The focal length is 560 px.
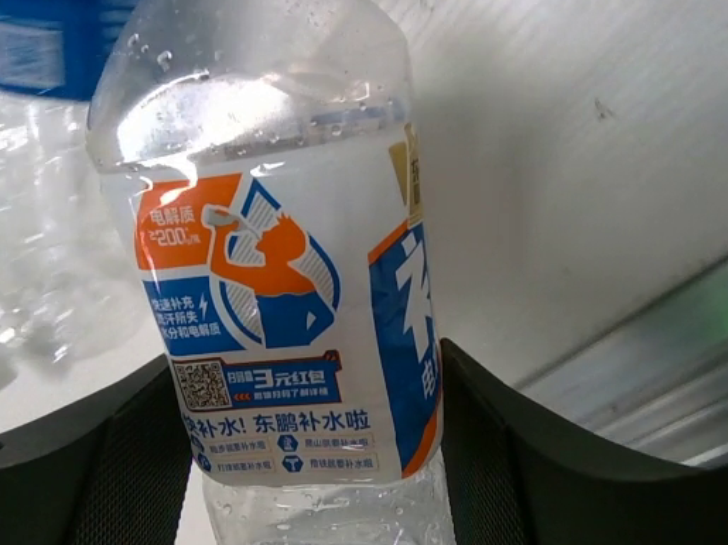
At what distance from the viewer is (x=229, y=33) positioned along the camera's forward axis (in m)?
0.097

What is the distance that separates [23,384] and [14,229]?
0.105 m

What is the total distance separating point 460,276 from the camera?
0.586 feet

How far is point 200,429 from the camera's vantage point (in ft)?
0.346

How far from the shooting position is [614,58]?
0.457 feet

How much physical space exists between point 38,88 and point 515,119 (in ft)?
0.407

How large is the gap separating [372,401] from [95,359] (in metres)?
0.215

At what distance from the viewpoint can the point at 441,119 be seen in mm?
160

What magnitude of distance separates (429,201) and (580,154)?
4.4 cm

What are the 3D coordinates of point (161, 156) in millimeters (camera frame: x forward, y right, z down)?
(90, -33, -19)

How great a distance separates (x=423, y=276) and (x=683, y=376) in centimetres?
11.3

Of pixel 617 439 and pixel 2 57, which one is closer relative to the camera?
pixel 2 57

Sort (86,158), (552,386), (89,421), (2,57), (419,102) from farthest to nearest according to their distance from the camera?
1. (86,158)
2. (552,386)
3. (419,102)
4. (2,57)
5. (89,421)

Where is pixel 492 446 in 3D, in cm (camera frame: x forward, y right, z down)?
(9.1, 2.1, 2.9)

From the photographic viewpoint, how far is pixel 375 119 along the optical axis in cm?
8.9

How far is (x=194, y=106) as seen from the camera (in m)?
0.091

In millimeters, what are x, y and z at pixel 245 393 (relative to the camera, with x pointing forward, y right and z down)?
(101, -22, 22)

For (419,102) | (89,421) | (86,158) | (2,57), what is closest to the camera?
(89,421)

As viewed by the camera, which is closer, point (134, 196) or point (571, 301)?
point (134, 196)

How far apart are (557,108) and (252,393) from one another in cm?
10.8

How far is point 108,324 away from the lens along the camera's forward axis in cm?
25.2

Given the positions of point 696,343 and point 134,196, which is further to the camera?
point 696,343

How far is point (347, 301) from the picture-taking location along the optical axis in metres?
0.094
